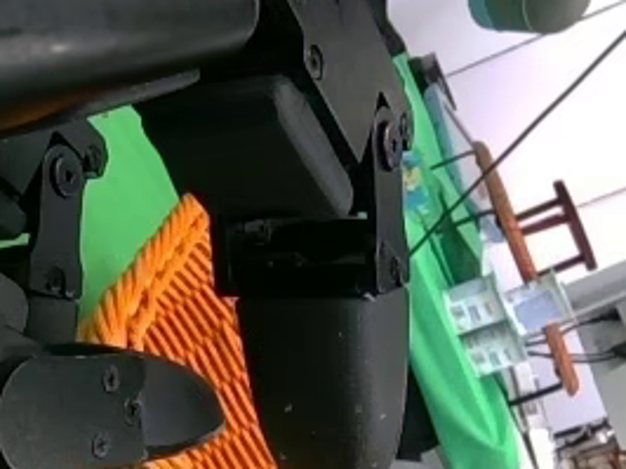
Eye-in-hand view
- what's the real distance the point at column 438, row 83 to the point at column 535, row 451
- 2.2 feet
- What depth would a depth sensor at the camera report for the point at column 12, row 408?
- 0.4 feet
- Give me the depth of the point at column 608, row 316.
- 5.0 feet
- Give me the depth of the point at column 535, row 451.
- 4.9 feet
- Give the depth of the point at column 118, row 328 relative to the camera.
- 0.9 feet
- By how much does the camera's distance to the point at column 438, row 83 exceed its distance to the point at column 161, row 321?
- 4.3 feet
